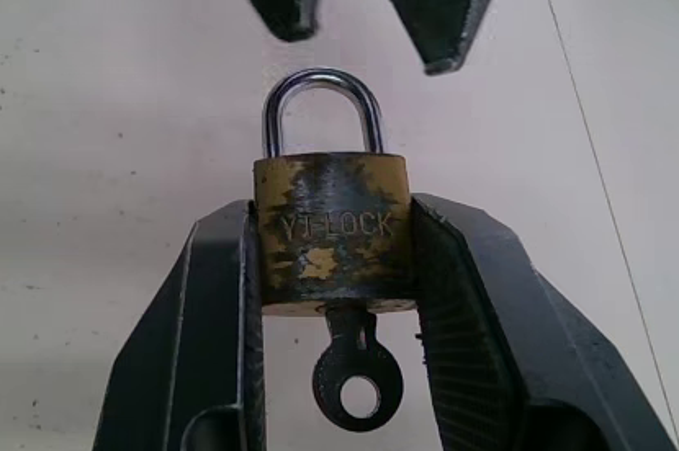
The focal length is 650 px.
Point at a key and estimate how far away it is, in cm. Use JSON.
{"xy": [355, 376], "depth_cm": 9.1}
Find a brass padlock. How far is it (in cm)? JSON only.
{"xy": [336, 232], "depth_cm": 9.2}
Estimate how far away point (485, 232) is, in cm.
8.0
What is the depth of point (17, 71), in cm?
15.3
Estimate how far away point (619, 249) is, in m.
0.25
